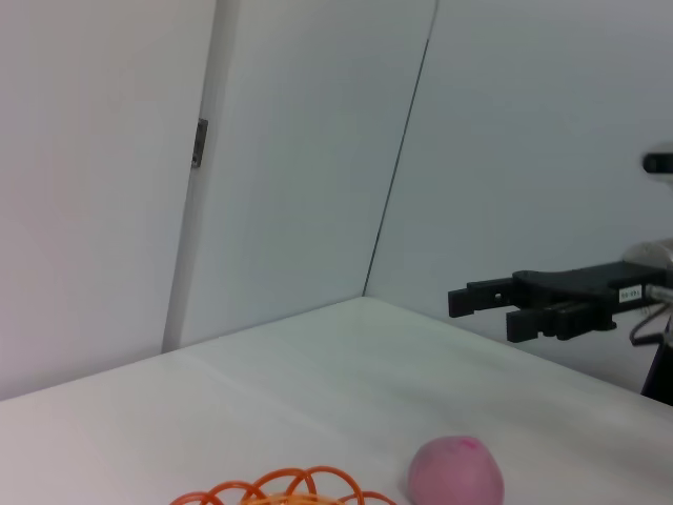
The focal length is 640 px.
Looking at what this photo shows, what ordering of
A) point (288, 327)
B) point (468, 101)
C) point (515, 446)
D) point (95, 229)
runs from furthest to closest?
point (468, 101), point (288, 327), point (515, 446), point (95, 229)

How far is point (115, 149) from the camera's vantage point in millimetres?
486

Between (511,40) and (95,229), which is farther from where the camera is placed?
(511,40)

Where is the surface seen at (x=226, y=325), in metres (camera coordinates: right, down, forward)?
(-0.107, 0.072, 0.666)

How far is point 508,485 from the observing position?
0.497 m

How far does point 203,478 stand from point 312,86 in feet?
1.356

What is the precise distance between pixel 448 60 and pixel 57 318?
1.959 ft

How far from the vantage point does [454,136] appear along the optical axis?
0.856 m

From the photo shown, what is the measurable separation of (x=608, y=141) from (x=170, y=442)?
0.609 metres

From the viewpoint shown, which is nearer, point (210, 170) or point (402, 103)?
point (210, 170)

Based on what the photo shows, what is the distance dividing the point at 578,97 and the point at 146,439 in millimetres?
630

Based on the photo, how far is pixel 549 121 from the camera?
31.47 inches

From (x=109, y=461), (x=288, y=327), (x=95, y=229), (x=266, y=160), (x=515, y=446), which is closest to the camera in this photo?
(x=109, y=461)

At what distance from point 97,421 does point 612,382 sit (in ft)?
2.037

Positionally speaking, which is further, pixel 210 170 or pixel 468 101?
pixel 468 101

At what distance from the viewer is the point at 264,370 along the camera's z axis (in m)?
0.604

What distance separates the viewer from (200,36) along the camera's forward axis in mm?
524

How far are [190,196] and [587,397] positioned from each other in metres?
0.489

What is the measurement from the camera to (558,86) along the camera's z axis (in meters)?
0.791

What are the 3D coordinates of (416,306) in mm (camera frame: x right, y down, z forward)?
(124, 72, 906)

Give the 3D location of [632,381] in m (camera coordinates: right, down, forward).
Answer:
(0.371, 0.154, 0.793)

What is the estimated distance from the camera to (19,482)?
378 millimetres

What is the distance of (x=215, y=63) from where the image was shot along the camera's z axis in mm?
547
